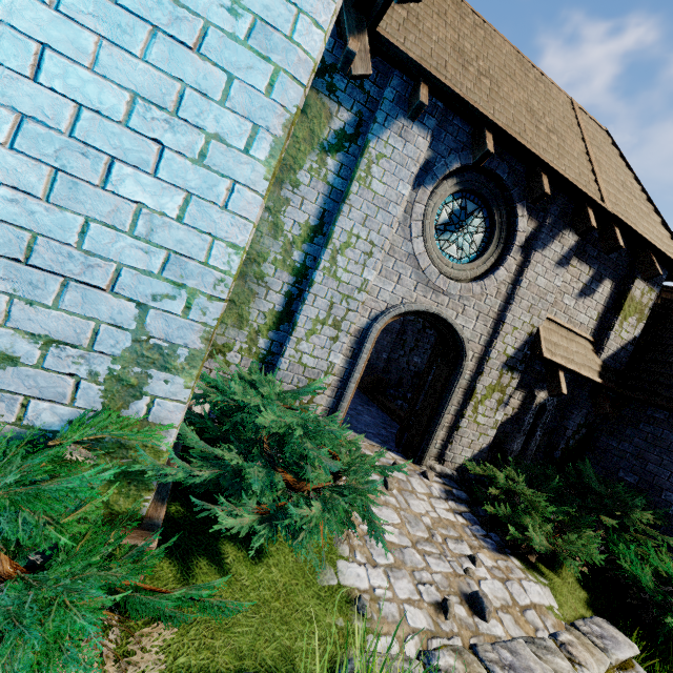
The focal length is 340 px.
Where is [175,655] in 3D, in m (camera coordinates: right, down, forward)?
(-1.01, 2.00, 2.11)

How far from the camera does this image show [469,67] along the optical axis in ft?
19.0

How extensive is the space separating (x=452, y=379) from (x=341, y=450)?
3.51 meters

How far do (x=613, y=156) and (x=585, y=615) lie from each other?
9.53 m

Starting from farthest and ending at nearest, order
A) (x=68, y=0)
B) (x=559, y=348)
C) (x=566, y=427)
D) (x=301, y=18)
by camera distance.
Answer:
(x=566, y=427) > (x=559, y=348) > (x=301, y=18) > (x=68, y=0)

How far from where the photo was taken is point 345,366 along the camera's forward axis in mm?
5828

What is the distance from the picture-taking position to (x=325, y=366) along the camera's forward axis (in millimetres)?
5598

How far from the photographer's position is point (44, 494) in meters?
1.56

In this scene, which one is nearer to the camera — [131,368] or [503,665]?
[131,368]

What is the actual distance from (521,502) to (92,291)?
6.72m

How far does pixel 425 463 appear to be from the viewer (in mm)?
6570

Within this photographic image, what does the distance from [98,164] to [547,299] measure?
7435 mm

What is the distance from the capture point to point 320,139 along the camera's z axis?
5133mm

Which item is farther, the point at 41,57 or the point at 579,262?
the point at 579,262

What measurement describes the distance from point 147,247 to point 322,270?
11.1 ft

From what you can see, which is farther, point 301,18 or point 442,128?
point 442,128

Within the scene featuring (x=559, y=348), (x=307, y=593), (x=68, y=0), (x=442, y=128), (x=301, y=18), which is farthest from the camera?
(x=559, y=348)

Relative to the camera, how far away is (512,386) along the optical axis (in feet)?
22.7

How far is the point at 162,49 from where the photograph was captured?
1943mm

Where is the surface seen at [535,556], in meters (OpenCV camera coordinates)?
(2.93, 3.24, 4.95)

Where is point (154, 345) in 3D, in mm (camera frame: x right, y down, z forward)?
(-1197, 59, 2207)

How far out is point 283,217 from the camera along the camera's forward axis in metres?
5.17

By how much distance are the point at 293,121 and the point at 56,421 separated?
2.49 metres
